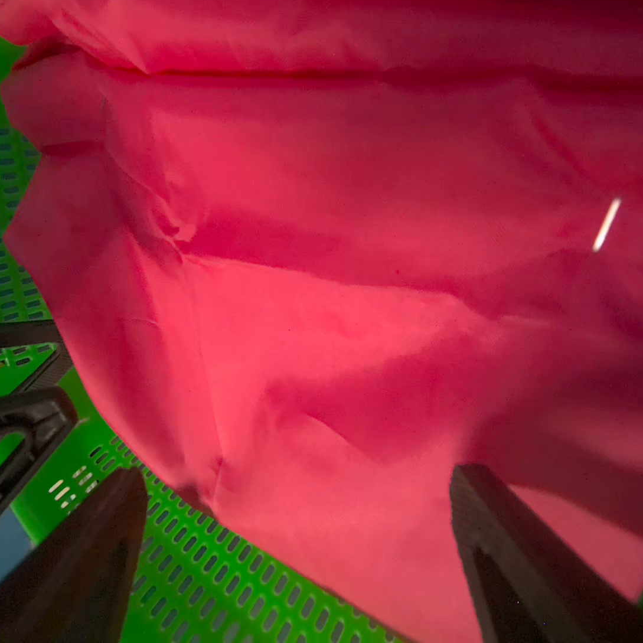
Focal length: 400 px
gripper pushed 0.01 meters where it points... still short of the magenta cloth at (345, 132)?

Yes

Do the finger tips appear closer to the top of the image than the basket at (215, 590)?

Yes.

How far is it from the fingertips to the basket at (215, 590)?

I'd put it at 11.1 centimeters.

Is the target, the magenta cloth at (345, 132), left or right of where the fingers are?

Right, that's it.

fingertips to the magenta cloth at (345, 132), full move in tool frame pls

Go 1.3 centimeters right, 7.5 centimeters up and 3.1 centimeters forward.

